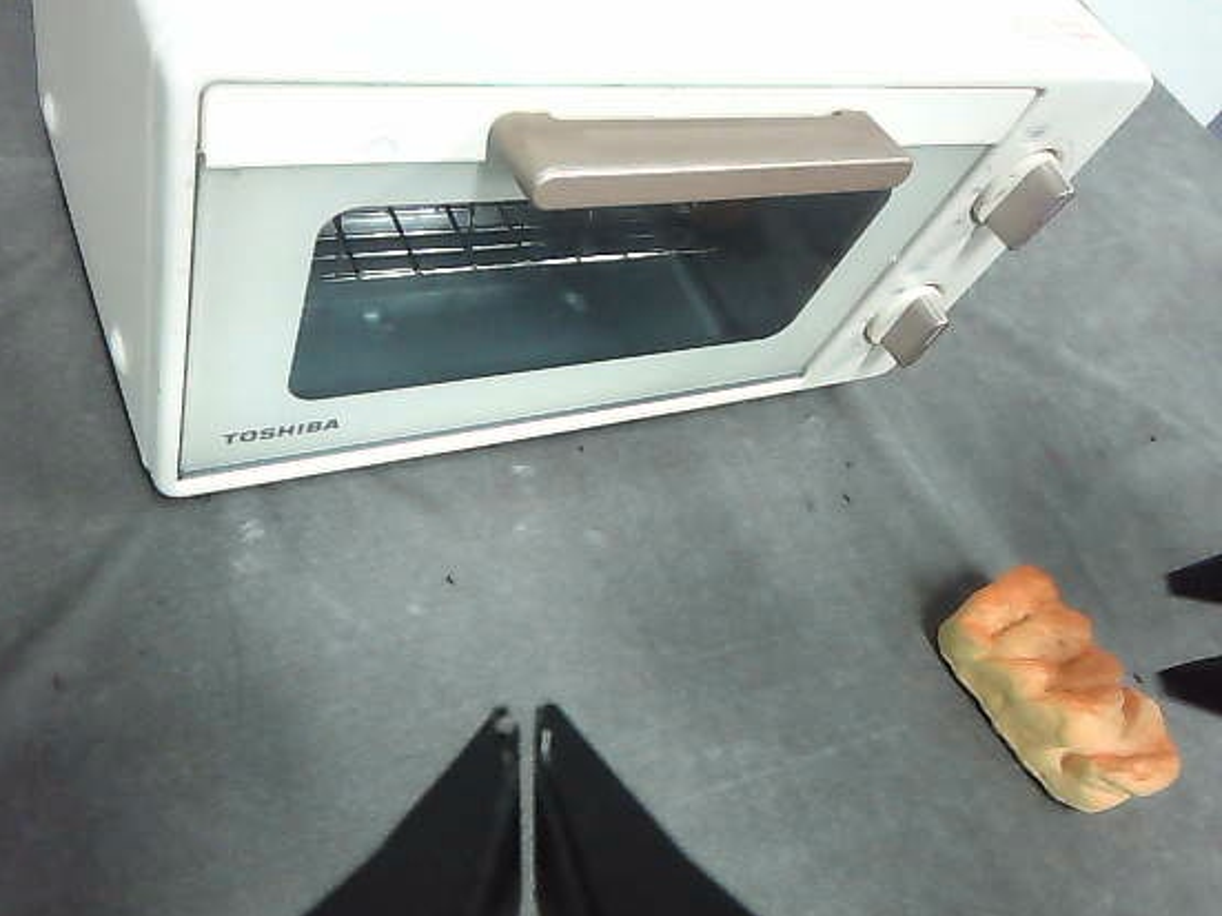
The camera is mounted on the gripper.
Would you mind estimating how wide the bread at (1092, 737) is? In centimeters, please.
5.5
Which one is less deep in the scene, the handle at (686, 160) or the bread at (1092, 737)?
handle
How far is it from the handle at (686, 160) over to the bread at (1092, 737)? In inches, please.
11.5
